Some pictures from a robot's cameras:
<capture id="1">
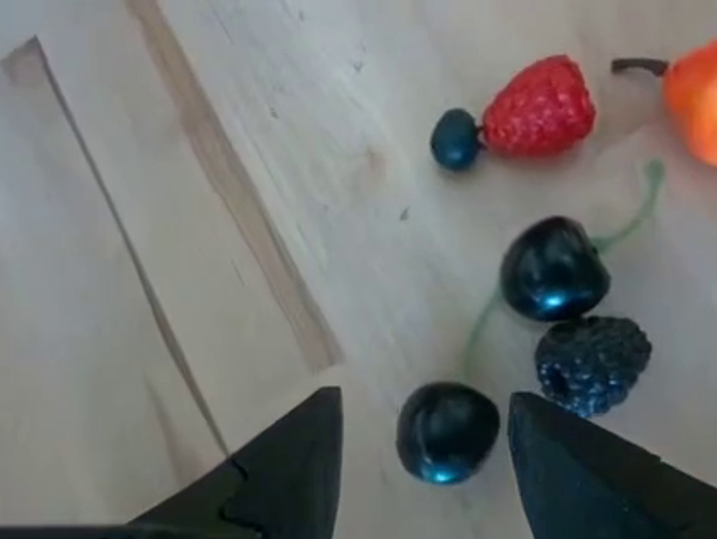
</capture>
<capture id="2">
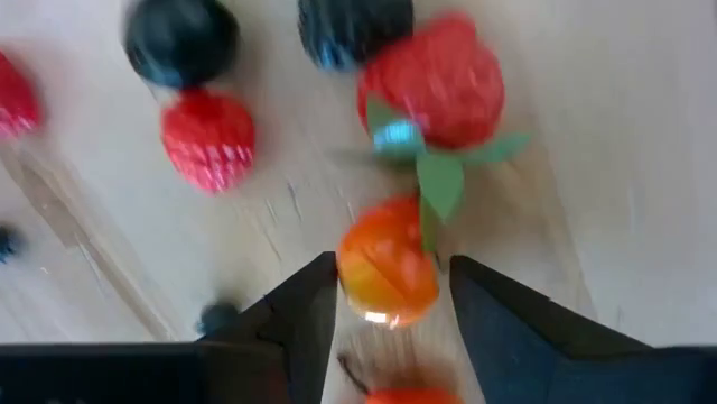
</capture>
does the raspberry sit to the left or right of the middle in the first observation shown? right
